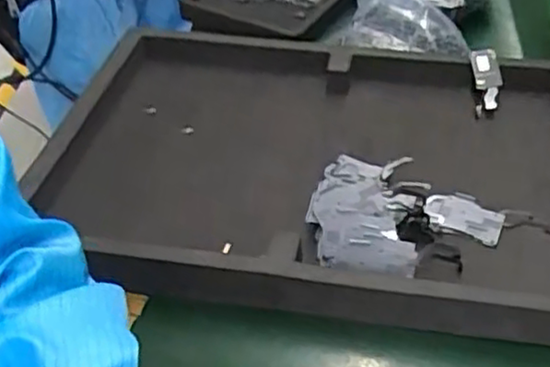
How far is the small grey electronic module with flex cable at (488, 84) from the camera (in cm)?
59.9
